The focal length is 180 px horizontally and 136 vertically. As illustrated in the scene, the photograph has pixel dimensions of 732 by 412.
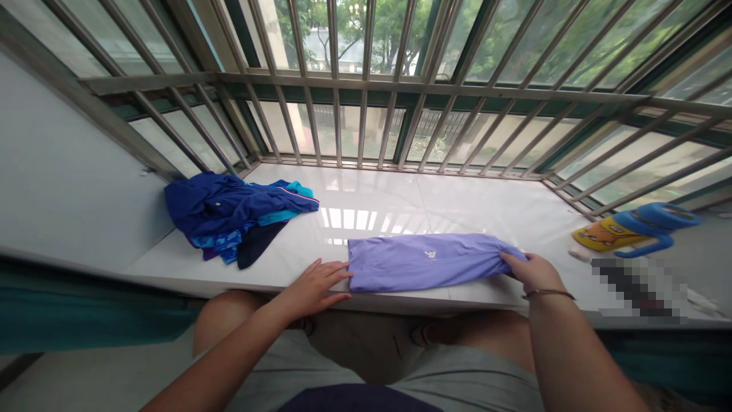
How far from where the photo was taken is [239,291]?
516 mm

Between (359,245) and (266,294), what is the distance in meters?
0.343

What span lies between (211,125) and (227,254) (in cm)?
58.5

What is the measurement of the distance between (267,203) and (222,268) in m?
0.253

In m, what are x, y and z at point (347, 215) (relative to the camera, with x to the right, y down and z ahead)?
(-0.102, 0.154, 1.359)

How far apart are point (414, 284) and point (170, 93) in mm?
904

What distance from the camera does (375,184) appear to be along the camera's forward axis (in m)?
0.992

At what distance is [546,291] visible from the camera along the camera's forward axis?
0.319 m

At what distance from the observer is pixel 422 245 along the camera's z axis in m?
0.533

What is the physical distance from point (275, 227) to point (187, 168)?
1.165 metres

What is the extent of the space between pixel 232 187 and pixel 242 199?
127 millimetres

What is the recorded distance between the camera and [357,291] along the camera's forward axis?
0.426 meters

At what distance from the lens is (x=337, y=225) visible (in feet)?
4.934

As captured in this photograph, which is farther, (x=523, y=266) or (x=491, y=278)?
(x=491, y=278)

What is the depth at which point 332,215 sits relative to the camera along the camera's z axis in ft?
4.511

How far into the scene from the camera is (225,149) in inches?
28.29

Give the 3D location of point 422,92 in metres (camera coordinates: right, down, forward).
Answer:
(0.204, -0.472, 0.586)

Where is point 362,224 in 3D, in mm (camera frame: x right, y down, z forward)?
(13, 257, 1417)

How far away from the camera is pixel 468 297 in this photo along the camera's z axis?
0.441 m
